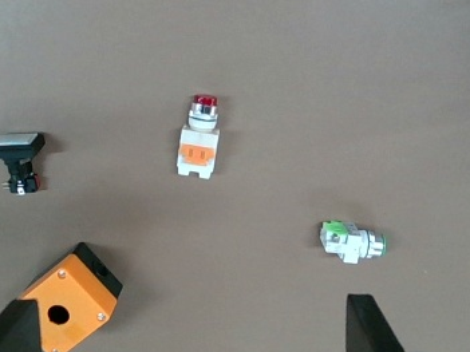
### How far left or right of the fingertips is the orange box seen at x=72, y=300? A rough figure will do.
left: 14 cm

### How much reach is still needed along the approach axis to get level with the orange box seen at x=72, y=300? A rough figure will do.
approx. 33 cm

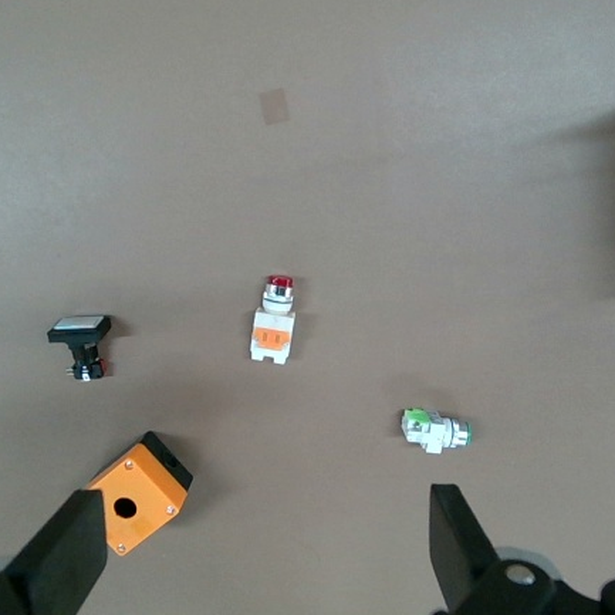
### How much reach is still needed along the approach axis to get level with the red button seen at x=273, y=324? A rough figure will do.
approx. 36 cm

